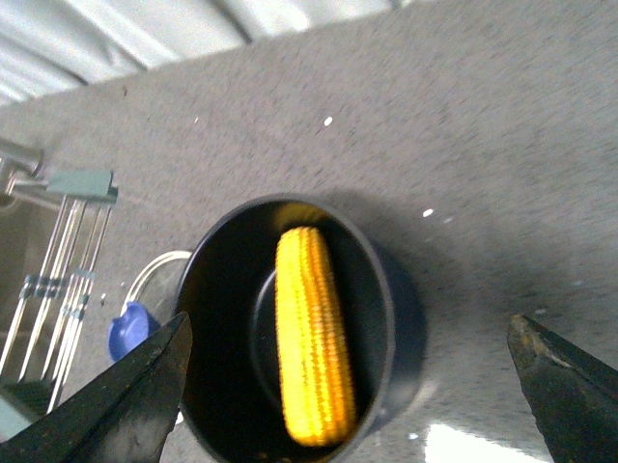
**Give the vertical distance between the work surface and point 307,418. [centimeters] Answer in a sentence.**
Its height is 5.1 cm.

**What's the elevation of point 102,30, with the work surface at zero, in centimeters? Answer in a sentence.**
It's 7.5 cm up.

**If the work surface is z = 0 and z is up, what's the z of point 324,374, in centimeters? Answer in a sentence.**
It's 4.3 cm up.

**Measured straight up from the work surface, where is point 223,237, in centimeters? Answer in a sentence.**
It's 7.3 cm up.

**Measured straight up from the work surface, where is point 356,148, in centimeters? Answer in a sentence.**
It's 0.0 cm up.

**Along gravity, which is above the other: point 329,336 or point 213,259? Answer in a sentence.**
Point 213,259 is higher.

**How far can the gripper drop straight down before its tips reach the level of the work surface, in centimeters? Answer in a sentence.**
The drop is 18.4 cm.

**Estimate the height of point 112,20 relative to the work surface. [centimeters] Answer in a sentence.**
Its height is 8.2 cm.

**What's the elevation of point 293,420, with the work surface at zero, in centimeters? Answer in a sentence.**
Its height is 5.2 cm.

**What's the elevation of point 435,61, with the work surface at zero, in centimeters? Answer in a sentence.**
It's 0.0 cm up.

